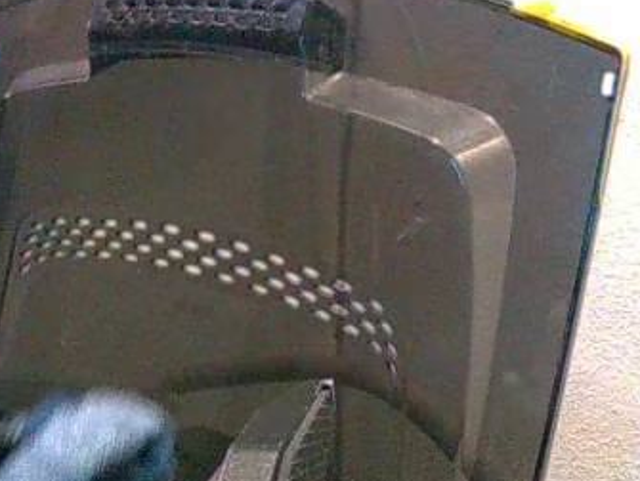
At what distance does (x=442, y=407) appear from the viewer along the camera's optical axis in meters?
0.325

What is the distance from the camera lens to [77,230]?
1.516 ft

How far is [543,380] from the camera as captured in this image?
11.69 inches

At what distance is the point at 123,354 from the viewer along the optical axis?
0.446 m

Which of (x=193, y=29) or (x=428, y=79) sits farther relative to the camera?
(x=193, y=29)

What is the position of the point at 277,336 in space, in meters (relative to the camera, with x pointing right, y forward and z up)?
(-0.020, 0.383, -0.048)

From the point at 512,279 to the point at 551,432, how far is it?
0.205 ft

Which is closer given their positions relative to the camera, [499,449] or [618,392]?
[499,449]

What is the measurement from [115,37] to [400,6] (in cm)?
16.7

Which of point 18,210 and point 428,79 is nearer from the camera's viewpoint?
point 428,79

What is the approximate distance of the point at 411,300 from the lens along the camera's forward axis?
0.334 metres

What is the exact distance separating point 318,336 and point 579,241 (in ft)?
0.445

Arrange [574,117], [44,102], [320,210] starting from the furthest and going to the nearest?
[44,102]
[320,210]
[574,117]

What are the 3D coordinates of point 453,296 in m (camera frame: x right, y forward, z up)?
(0.056, 0.321, -0.024)

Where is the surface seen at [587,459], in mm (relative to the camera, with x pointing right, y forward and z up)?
(158, 434, -129)

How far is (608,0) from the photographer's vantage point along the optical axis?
0.441m

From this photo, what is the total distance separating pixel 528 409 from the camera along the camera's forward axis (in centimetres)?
30.1

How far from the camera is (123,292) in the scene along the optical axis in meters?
0.444

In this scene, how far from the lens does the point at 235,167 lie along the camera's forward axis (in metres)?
0.393

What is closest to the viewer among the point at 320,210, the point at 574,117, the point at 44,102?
the point at 574,117

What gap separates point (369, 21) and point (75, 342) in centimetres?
25.3

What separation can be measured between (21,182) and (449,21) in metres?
0.286

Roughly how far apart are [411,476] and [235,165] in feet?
0.566
